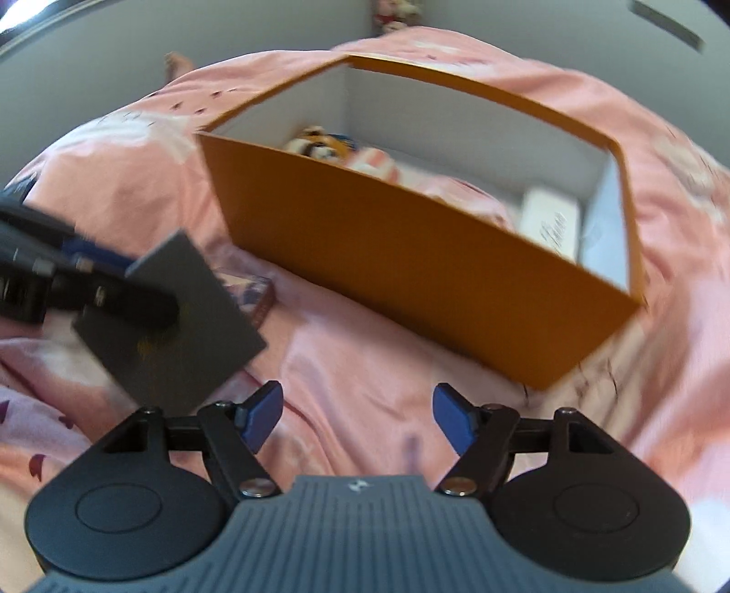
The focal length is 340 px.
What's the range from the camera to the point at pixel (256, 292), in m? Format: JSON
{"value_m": 0.237}

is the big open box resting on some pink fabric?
yes, it is

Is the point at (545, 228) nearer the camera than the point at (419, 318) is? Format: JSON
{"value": false}

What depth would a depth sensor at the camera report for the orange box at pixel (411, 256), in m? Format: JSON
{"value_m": 0.190}

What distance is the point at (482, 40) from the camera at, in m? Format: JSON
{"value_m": 1.430}

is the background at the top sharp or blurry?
a bit blurry

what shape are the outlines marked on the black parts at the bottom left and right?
circles

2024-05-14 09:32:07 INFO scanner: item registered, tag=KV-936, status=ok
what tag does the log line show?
the tag in the log is KV-936.

